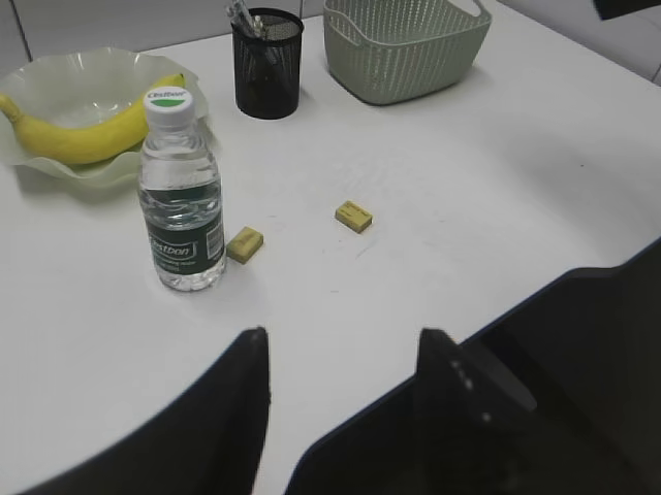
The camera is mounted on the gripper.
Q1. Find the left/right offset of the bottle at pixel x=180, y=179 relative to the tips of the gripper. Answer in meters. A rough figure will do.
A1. 0.11m left

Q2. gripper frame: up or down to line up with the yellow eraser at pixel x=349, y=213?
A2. Down

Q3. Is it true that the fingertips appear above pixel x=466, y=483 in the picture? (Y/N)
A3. Y

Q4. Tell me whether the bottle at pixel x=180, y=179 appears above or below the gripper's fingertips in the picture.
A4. Above

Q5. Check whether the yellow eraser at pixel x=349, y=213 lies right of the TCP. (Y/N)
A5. Y

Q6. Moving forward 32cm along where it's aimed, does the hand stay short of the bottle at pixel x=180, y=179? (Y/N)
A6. N

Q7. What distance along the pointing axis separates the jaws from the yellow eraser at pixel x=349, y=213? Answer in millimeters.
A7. Approximately 368mm

